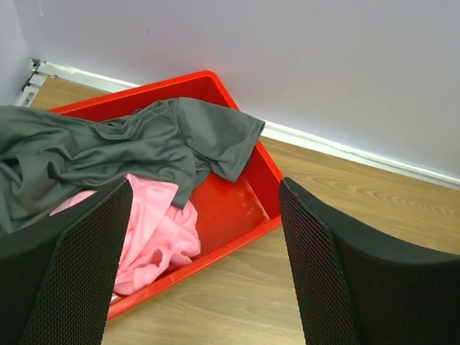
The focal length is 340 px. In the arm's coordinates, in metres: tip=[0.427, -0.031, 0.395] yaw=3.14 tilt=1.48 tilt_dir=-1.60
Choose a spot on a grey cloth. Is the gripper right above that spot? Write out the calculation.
Grey cloth: pixel (25, 160)
Spot straight below the gripper: (145, 301)
Offset right in the picture ≈ -0.172 m
Offset up in the picture ≈ 0.160 m
Picture right, in the arm's axes = (cos(yaw), sin(yaw)) = (cos(3.14), sin(3.14)) = (-1.000, 0.002)
Picture up, in the arm's axes = (-sin(yaw), cos(yaw)) = (-0.002, -1.000)
Move = offset right × picture right + offset up × picture up = -0.172 × (-1.000, 0.002) + 0.160 × (-0.002, -1.000) = (0.172, -0.160) m
New position = tip + move = (0.427, -0.031) + (0.172, -0.160) = (0.599, -0.191) m
Length of the move = √(0.172² + (-0.160)²) = 0.235 m
Lined up (within 0.02 m)? 0.235 ≥ 0.02, so no
